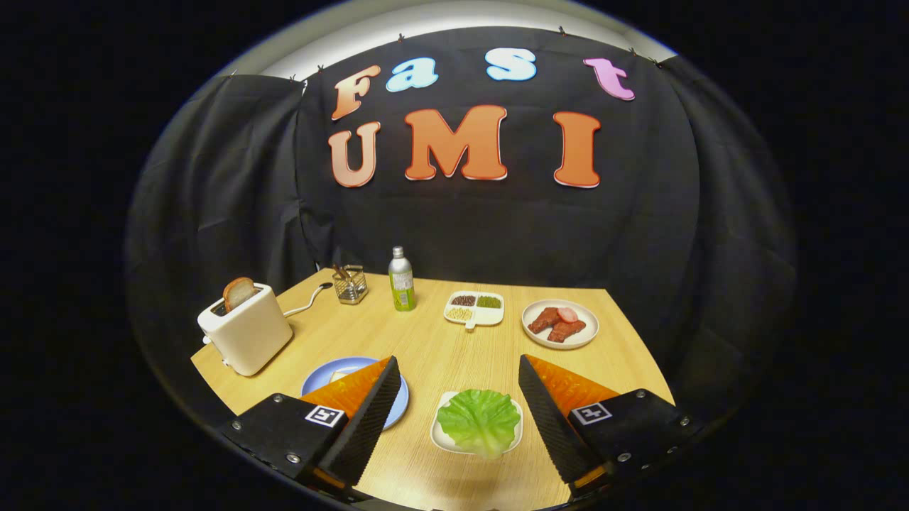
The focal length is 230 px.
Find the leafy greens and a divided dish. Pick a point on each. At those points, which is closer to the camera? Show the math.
Leafy greens: at (479, 420), depth ~ 27.2 cm
Divided dish: at (474, 309), depth ~ 62.8 cm
Comparison: 27.2 < 62.8
Closer: leafy greens
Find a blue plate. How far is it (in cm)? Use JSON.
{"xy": [334, 372], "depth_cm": 36.1}
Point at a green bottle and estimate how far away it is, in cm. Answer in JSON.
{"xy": [401, 280], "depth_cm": 60.2}
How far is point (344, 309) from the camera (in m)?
0.637
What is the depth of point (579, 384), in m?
0.092
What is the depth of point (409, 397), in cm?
34.9
